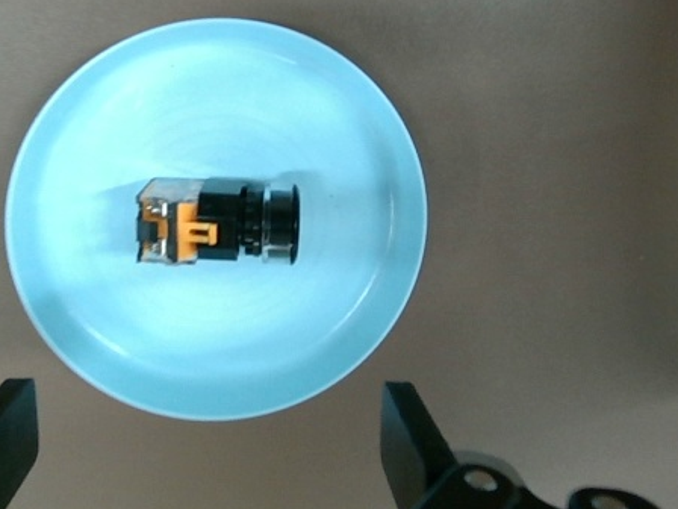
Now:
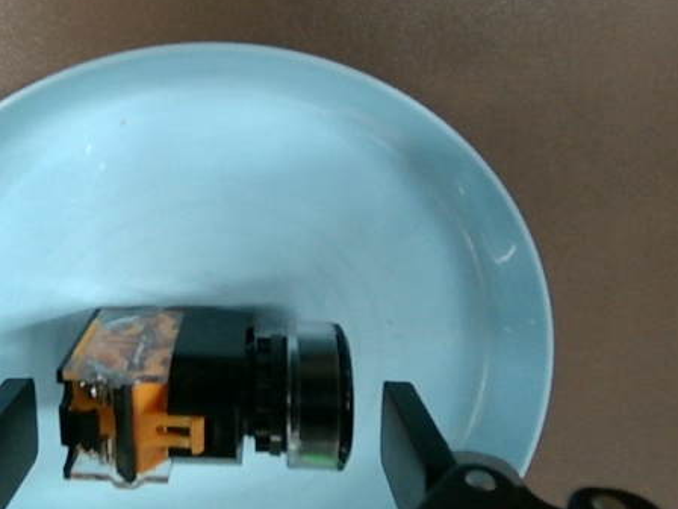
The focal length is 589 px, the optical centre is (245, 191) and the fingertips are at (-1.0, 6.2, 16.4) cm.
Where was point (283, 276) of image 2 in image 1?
[266, 164]
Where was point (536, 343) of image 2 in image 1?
[417, 209]
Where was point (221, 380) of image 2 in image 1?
[227, 206]
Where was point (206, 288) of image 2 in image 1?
[219, 169]
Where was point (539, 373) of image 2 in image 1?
[419, 227]
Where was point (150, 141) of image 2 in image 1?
[188, 77]
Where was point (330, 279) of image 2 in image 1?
[295, 168]
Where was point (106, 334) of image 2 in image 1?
[161, 186]
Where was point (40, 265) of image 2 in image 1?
[121, 150]
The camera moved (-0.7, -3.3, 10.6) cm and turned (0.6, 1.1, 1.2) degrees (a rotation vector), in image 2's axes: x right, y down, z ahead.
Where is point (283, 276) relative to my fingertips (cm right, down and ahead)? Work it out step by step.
In image 1: (266, 164)
Lens distortion: small
Corrected for the turn = (266, 164) rotated by (-0.6, -1.1, -1.2) degrees = (254, 170)
Disparity in y = 170 - 276 = -106 px
Pixels from centre = 170 - 191 = -21 px
Depth = (focal length * move down - pixels from centre * move ahead) / disparity = (589 * (-3.3) - (-21) * 10.6) / (-106) = (-1943.7 - (-222.6)) / (-106) = -1721.1 / (-106) = 16.2 cm
Right of the camera = (x - centre x) * depth / focal length = (283 - 245) * 16.2 / 589 = 1.0 cm
Down from the camera = (y - centre y) * depth / focal length = (276 - 191) * 16.2 / 589 = 2.3 cm
From the fingertips = (right, down, depth) - fingertips = (1.0, 2.3, 16.2) - (-1.0, 6.2, 16.4) = (2.0, -3.9, -0.2) cm
Between the fingers? no
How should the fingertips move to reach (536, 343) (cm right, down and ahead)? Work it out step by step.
In image 1: (417, 209)
Lens distortion: small
Corrected for the turn = (417, 209) rotated by (-0.6, -1.1, -1.2) degrees = (405, 212)
Disparity in x = 405 - 536 = -131 px
Pixels from centre = 405 - 245 = 160 px
Depth = (focal length * move right - pixels from centre * move ahead) / disparity = (589 * (-0.7) - 160 * 10.6) / (-131) = (-412.3 - 1696) / (-131) = -2108.3 / (-131) = 16.1 cm
Right of the camera = (x - centre x) * depth / focal length = (536 - 245) * 16.1 / 589 = 8.0 cm
Down from the camera = (y - centre y) * depth / focal length = (343 - 191) * 16.1 / 589 = 4.2 cm
From the fingertips = (right, down, depth) - fingertips = (8.0, 4.2, 16.1) - (-1.0, 6.2, 16.4) = (9.0, -2.0, -0.3) cm
Between the fingers? no
